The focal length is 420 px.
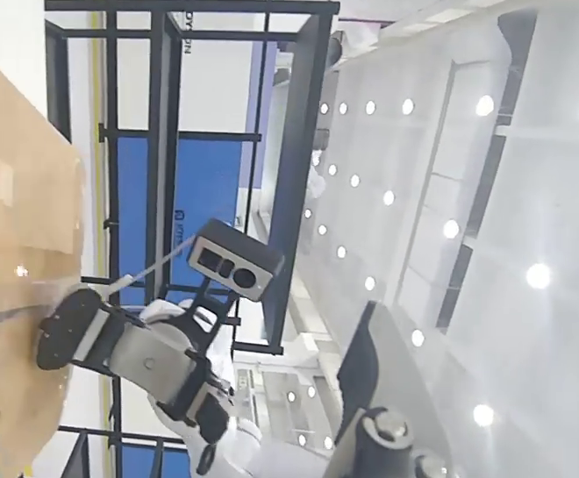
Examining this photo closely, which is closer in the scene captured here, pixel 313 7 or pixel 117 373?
pixel 117 373

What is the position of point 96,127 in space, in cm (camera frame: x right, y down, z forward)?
(-134.4, -82.3, 286.9)

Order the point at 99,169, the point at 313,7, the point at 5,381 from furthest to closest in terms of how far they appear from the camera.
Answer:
the point at 99,169
the point at 313,7
the point at 5,381

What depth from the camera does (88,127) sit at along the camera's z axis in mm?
2711

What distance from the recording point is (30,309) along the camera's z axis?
229 mm

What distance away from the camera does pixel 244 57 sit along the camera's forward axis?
2930mm

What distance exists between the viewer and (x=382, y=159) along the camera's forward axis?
636.2cm

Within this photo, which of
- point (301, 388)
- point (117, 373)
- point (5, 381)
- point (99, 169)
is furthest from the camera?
point (301, 388)

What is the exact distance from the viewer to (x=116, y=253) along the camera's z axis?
3105 mm

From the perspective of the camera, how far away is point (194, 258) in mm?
313

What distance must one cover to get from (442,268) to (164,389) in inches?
228.94

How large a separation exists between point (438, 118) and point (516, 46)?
1.016 metres

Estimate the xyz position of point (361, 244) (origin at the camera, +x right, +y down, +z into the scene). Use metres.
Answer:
(0.984, 0.089, 6.481)

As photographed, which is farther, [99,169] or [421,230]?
[421,230]

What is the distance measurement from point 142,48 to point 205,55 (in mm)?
430

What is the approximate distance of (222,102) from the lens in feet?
9.835

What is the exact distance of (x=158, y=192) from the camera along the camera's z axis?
3.306 feet

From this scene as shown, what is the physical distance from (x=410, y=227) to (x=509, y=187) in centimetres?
112.8

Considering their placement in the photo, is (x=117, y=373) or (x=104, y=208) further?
(x=104, y=208)

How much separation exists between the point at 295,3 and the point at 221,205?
233.4 centimetres

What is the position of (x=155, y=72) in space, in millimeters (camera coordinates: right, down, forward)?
(-285, -368, 916)

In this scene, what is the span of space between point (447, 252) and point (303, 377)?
7.480ft

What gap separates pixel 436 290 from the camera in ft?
19.164
